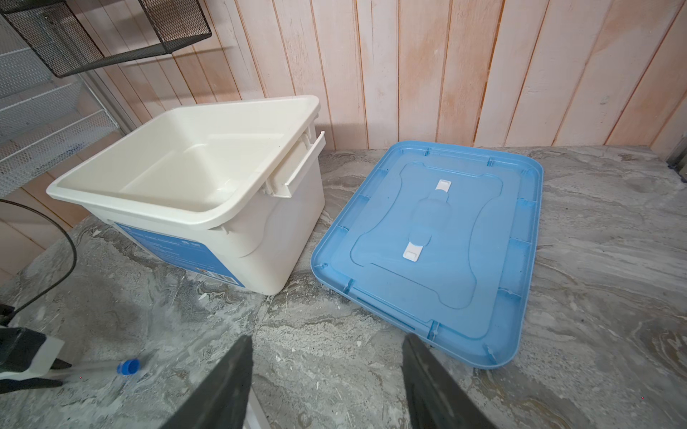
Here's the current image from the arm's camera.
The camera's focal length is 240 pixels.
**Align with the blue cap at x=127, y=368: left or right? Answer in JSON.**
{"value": "left"}

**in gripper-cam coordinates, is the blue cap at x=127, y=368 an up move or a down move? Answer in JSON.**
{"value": "down"}

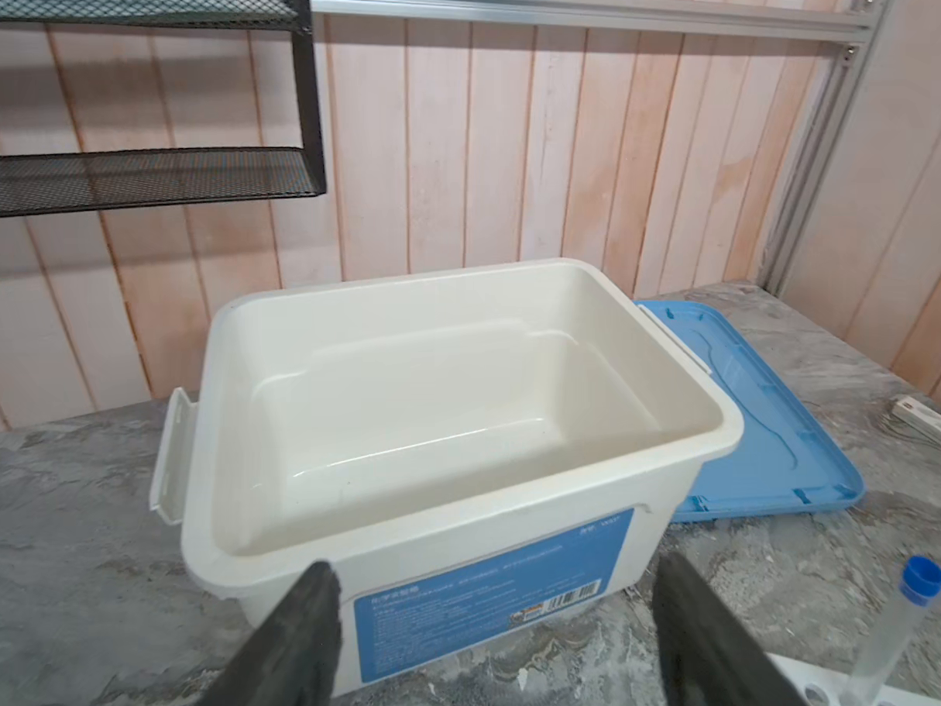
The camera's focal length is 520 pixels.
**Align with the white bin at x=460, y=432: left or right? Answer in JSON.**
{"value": "left"}

